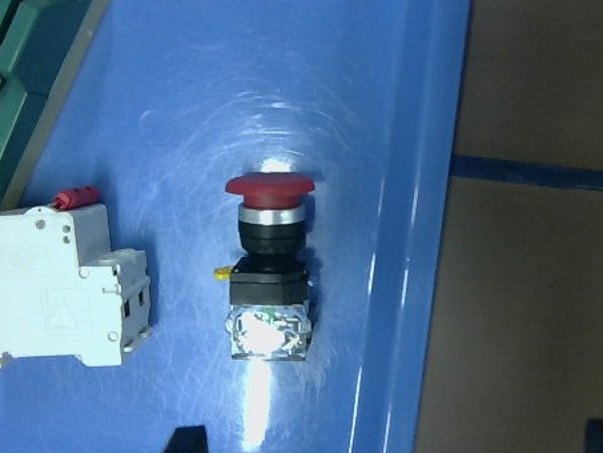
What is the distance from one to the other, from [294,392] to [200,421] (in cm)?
4.9

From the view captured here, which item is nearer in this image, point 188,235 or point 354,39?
point 354,39

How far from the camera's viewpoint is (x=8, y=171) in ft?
0.92

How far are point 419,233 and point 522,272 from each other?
6.3 centimetres

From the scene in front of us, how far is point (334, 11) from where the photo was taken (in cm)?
27.6

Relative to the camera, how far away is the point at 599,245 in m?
0.28

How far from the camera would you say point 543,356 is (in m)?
0.29

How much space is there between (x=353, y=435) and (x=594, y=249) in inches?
5.69

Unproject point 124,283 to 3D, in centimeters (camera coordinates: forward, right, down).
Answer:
(27.3, -7.6, 2.4)

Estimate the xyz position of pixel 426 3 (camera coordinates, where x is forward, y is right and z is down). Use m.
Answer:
(0.253, 0.052, -0.093)

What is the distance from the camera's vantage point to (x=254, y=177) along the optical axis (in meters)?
0.27

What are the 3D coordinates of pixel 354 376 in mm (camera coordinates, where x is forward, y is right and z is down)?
(298, 26, 72)

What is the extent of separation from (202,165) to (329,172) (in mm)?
59

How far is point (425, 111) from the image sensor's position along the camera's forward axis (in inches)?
9.94

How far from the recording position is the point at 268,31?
280 millimetres

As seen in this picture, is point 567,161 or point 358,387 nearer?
point 567,161

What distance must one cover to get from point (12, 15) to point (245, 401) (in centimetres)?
19.7

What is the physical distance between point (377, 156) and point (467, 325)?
3.60 inches

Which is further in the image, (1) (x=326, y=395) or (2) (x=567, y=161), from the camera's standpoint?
(1) (x=326, y=395)

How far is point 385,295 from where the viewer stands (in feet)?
0.91

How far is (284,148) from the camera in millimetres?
287
